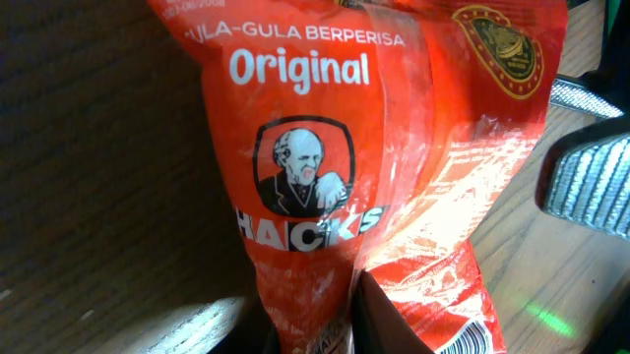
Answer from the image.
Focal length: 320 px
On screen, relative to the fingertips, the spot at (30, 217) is higher.
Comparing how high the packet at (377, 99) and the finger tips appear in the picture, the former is higher.
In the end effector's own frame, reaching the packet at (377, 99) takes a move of 1.4 cm right, 5.7 cm up and 0.3 cm back.
